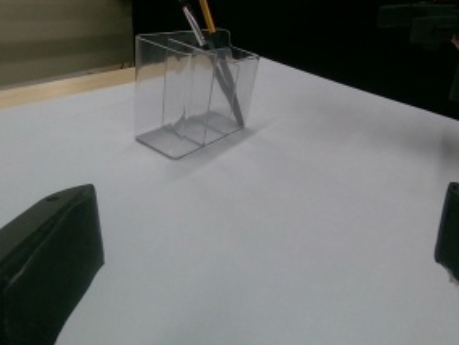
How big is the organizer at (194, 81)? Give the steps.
Real size ~ 12.2 cm
Edges: (196, 37), (196, 150)
Size in pixels = 150 - 37 = 113 px
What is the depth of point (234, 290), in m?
0.22
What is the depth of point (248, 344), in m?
0.19
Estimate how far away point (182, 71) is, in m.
0.29
